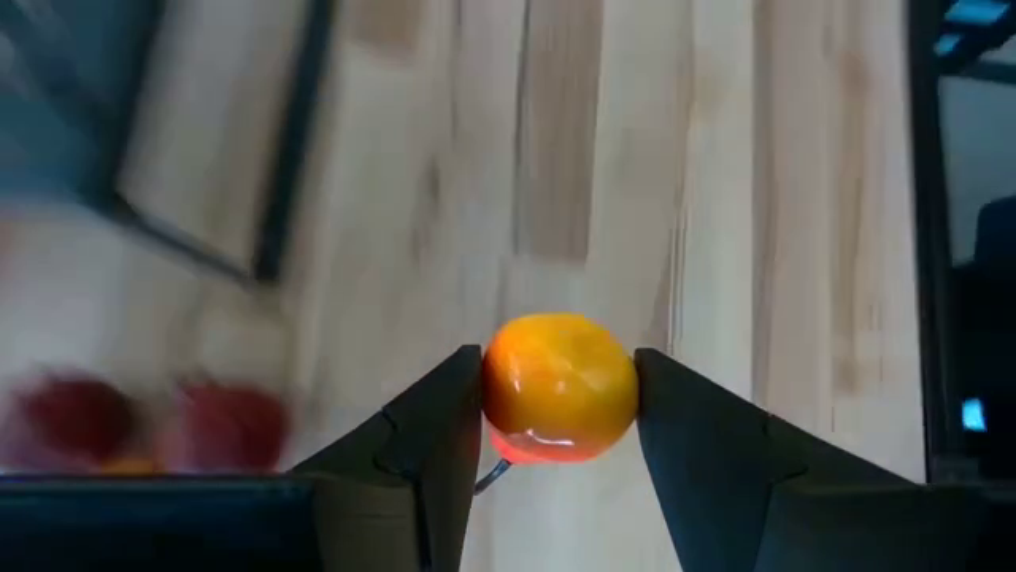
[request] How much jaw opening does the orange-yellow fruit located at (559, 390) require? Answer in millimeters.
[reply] Close to 28 mm.
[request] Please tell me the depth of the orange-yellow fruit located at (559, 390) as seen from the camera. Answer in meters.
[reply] It's 0.090 m away.
